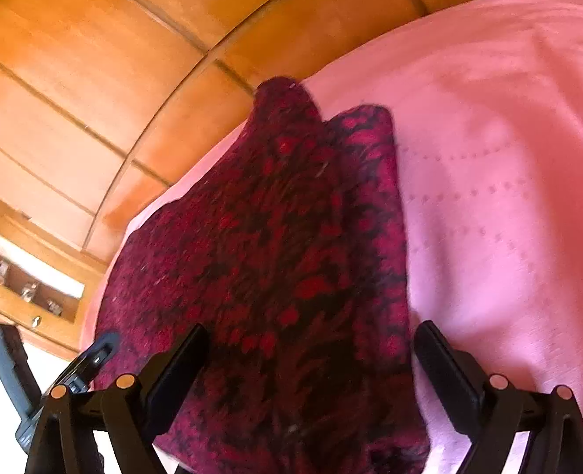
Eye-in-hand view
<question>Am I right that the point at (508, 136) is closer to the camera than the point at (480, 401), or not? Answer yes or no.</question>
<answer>no</answer>
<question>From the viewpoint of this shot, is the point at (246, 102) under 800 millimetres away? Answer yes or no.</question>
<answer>yes</answer>
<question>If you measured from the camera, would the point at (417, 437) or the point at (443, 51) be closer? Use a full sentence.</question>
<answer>In the depth comparison of the point at (417, 437) and the point at (443, 51), the closer one is the point at (417, 437).</answer>
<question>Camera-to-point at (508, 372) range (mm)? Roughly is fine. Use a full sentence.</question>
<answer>The point at (508, 372) appears at a camera distance of 70 millimetres.</answer>
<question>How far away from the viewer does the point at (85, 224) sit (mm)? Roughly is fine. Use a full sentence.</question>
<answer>The point at (85, 224) appears at a camera distance of 1024 millimetres.</answer>
